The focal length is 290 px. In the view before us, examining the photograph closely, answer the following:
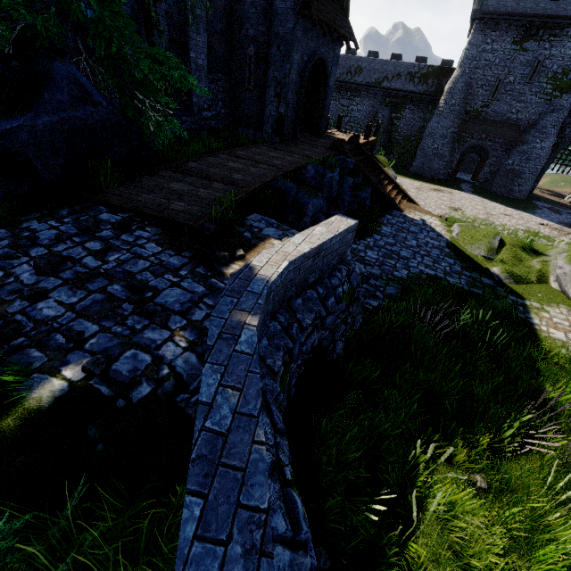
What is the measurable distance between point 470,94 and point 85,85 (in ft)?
119

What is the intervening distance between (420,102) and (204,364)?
4172 centimetres

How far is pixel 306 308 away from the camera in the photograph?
15.0 feet

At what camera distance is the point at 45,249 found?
4.48 metres

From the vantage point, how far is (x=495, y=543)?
11.8ft

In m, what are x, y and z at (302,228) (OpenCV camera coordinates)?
(0.56, -1.82, 9.16)

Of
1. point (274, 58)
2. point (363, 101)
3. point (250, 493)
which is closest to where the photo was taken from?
point (250, 493)

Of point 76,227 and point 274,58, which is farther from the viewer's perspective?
point 274,58

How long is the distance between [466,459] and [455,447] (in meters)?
0.42

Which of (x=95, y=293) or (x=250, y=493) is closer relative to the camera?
(x=250, y=493)

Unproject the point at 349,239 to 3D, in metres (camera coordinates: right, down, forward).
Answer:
(1.23, -0.88, 5.49)

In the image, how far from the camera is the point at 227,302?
3.05 metres

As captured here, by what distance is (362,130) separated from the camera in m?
37.7

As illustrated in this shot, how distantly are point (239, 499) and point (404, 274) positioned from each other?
886cm

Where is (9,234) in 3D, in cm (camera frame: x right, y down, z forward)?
(-459, -85, 475)

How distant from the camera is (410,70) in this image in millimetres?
32250

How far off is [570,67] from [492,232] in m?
27.3

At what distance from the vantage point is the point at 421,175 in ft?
109

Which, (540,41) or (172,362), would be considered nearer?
(172,362)

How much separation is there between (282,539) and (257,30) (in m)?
16.5

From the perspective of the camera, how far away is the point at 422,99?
3338 cm

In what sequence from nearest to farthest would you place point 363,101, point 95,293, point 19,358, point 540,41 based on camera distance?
point 19,358 < point 95,293 < point 540,41 < point 363,101

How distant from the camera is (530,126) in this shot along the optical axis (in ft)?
92.4
